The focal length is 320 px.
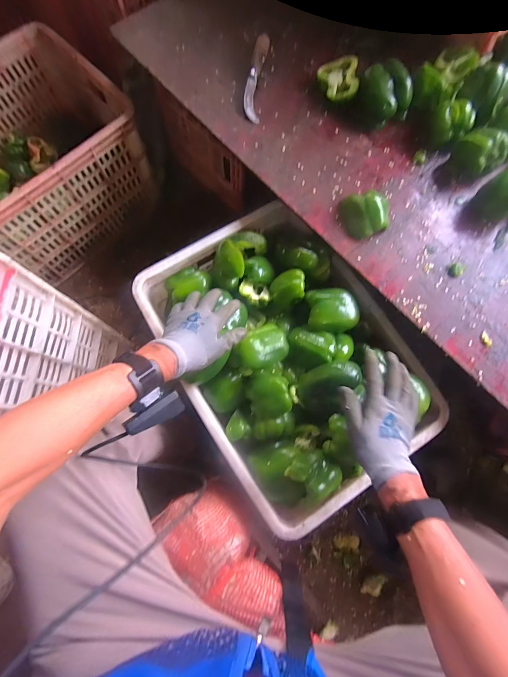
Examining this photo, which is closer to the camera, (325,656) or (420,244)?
(325,656)

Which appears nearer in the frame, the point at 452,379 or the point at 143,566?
the point at 143,566

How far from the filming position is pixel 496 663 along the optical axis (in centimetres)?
25.7

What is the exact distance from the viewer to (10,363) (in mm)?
400

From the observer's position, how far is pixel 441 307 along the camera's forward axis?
0.528 metres

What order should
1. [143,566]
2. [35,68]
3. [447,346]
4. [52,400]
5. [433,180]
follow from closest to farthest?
[52,400] < [143,566] < [447,346] < [433,180] < [35,68]

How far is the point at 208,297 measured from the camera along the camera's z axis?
47.4 cm

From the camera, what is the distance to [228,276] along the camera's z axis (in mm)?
590

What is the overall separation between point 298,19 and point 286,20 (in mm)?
27

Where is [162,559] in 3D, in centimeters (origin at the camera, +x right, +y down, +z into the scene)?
(-12.1, 29.2, 41.9)

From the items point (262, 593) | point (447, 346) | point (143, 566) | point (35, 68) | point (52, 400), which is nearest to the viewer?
point (52, 400)

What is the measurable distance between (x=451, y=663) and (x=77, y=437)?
1.281 ft

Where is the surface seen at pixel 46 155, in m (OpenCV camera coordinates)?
(-0.604, -0.534, 0.922)

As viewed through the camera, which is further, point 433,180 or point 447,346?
point 433,180

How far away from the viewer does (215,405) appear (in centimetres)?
54.2

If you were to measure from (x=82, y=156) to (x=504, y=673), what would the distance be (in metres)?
0.967

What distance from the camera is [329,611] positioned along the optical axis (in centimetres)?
72.2

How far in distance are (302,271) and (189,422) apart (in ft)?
1.333

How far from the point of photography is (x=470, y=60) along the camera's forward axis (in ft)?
2.024

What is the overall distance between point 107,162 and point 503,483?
1.237 meters

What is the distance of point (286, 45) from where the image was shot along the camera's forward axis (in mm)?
676

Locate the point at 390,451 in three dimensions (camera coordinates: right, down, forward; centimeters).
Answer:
(17.5, 14.5, 40.5)

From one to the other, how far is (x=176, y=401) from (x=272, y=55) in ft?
2.417
